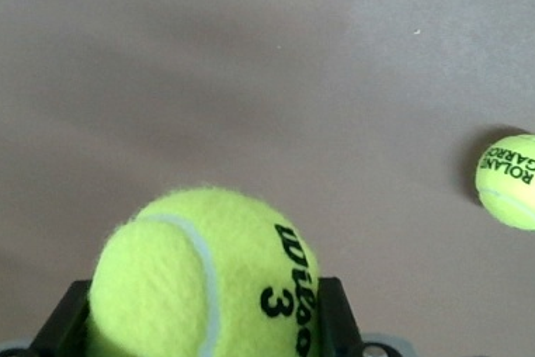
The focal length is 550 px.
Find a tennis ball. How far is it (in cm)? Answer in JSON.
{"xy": [205, 333], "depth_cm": 11.9}
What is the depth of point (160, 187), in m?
0.473
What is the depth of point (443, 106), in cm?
42.3
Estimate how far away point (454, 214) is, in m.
0.435
